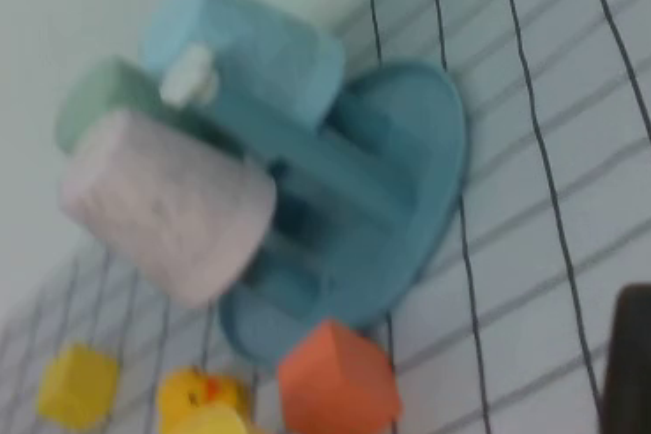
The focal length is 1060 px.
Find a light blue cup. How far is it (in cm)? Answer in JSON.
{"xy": [277, 59], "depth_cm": 45.3}
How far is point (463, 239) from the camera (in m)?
0.42
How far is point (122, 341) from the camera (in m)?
0.62
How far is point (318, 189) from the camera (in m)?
0.47
